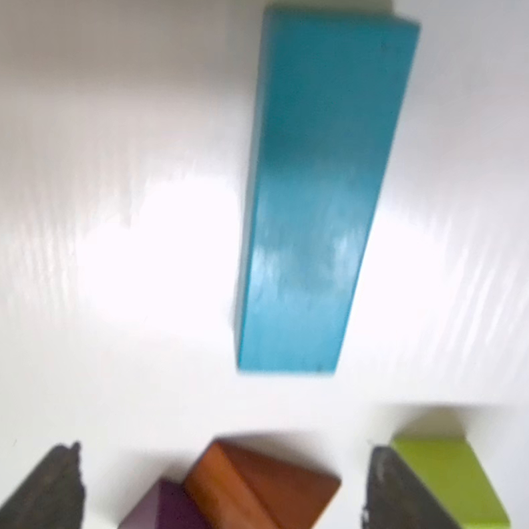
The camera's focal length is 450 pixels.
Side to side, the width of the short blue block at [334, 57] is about 3 cm.
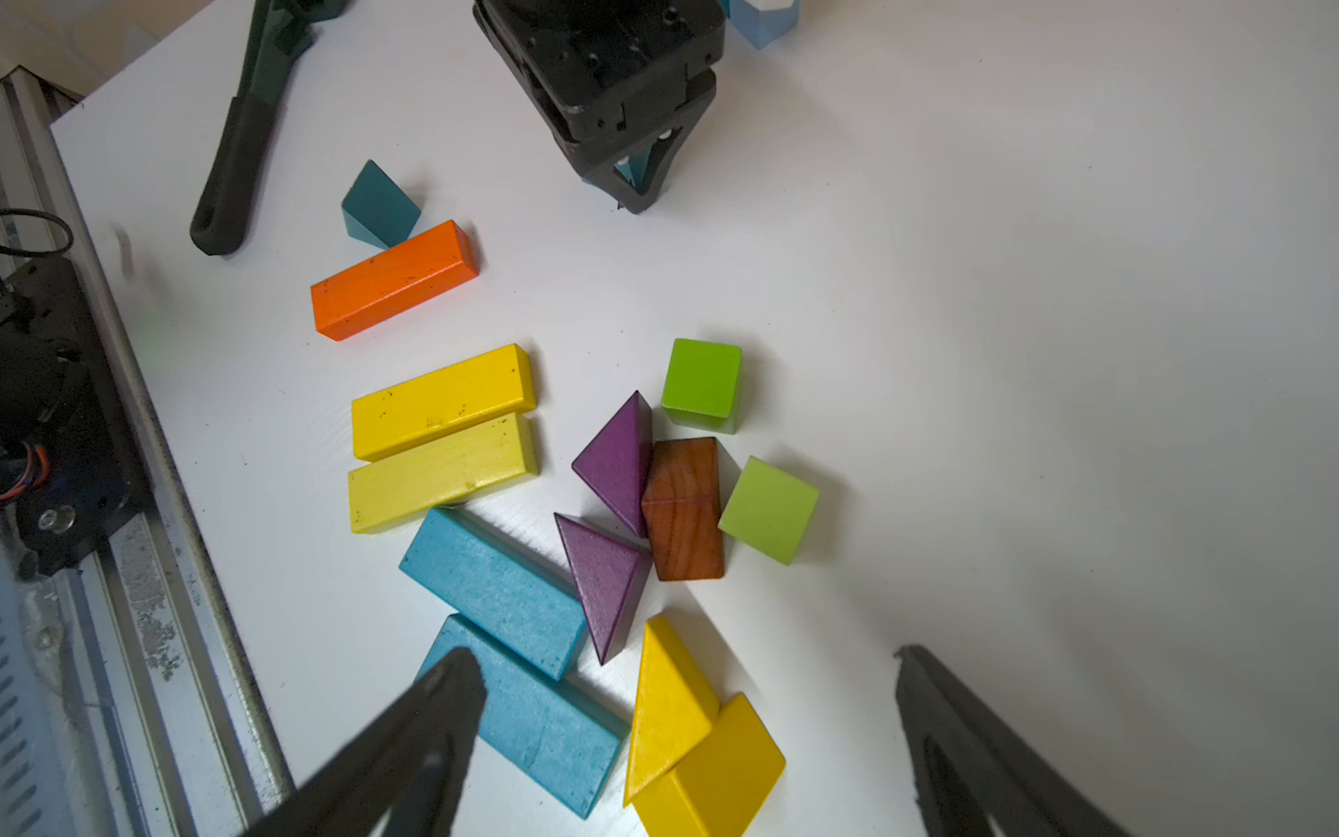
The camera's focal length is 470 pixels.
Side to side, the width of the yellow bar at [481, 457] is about 3 cm.
